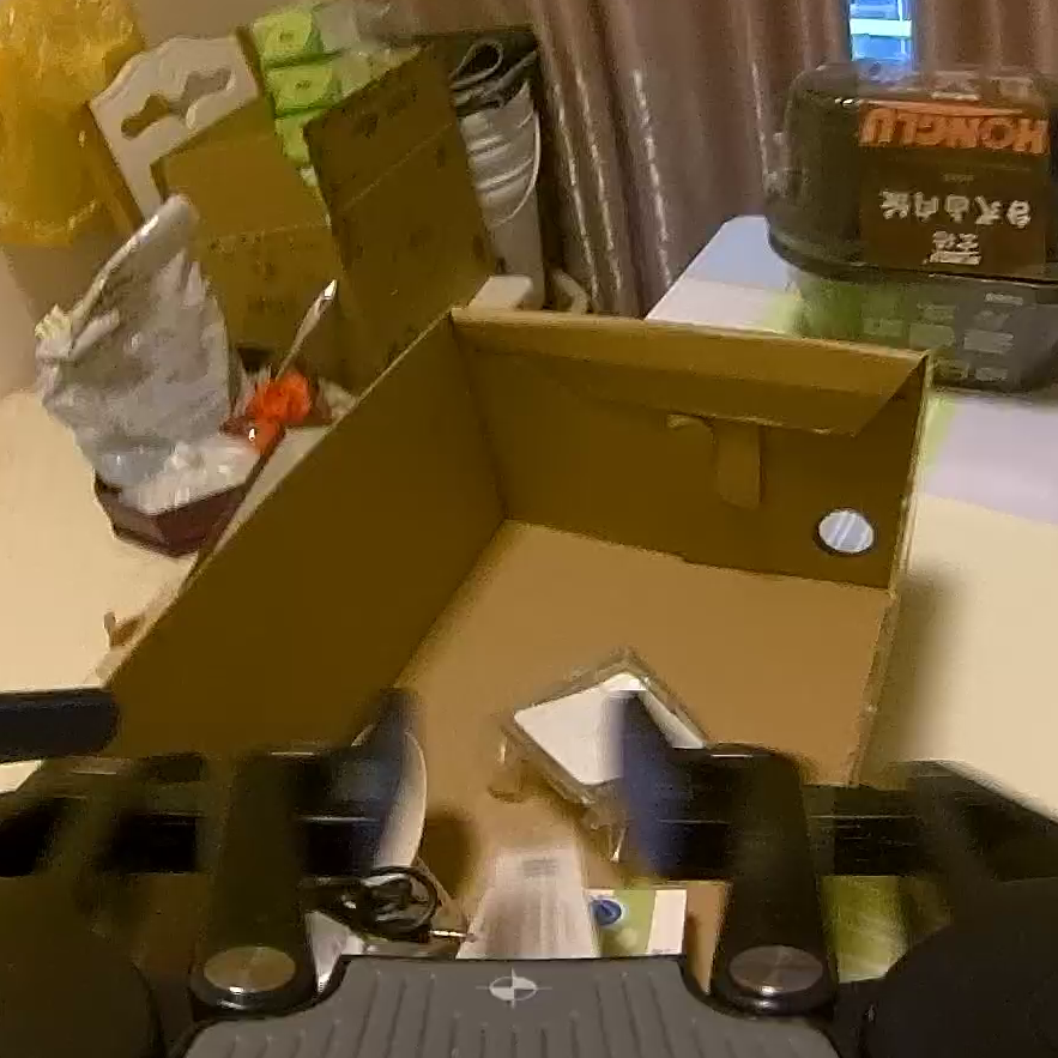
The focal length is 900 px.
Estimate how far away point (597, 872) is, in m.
0.32
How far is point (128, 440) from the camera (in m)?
1.00
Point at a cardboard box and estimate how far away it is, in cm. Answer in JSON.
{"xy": [544, 497], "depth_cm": 44.8}
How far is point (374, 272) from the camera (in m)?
1.14
